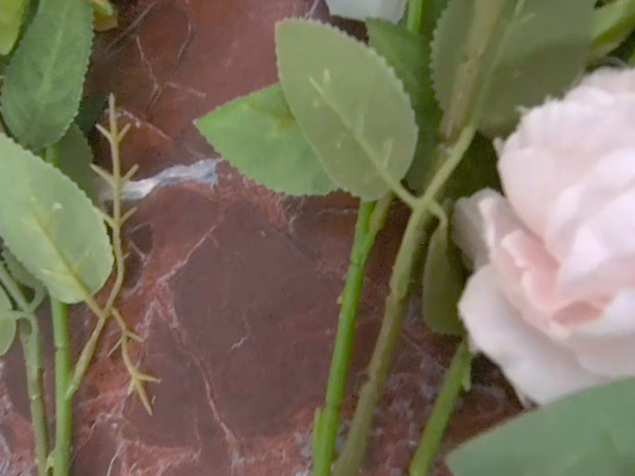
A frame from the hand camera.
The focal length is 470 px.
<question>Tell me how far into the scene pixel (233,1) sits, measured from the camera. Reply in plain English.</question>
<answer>Pixel (233,1) has a depth from the camera of 18 centimetres.</answer>
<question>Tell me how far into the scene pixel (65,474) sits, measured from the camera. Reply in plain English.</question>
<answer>Pixel (65,474) has a depth from the camera of 15 centimetres.</answer>
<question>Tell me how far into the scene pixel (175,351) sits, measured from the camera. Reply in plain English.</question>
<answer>Pixel (175,351) has a depth from the camera of 16 centimetres.</answer>
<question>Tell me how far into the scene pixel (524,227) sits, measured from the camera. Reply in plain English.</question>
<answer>Pixel (524,227) has a depth from the camera of 9 centimetres.</answer>
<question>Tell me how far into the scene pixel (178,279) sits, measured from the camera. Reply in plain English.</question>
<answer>Pixel (178,279) has a depth from the camera of 16 centimetres.</answer>
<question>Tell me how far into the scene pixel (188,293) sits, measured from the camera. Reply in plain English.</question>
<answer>Pixel (188,293) has a depth from the camera of 16 centimetres.</answer>
